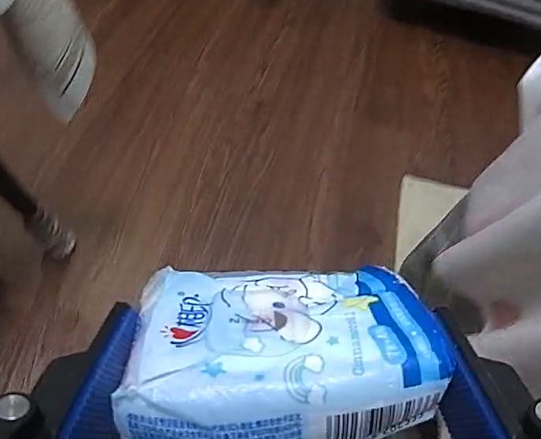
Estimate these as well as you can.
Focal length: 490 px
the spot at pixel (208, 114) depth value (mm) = 862
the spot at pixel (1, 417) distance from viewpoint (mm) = 70
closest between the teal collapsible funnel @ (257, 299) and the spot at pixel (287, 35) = Not in view.
